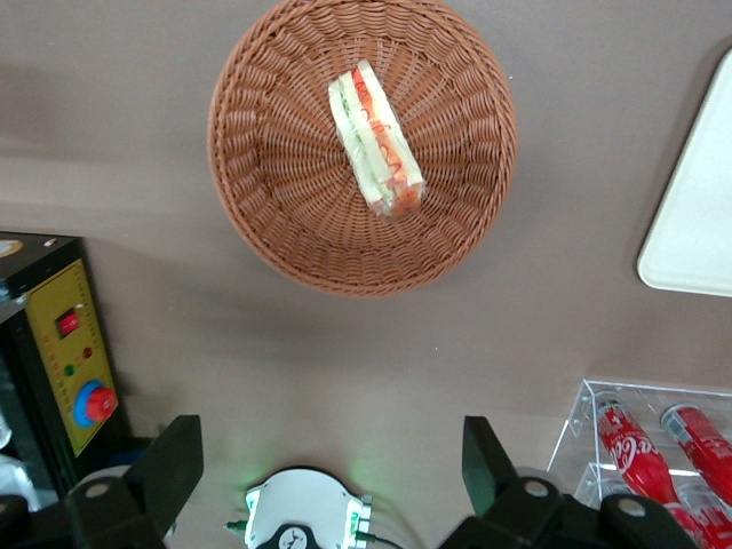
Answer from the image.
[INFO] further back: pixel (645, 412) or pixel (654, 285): pixel (645, 412)
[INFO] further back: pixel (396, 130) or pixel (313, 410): pixel (313, 410)
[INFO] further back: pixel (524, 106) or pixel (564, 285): pixel (564, 285)
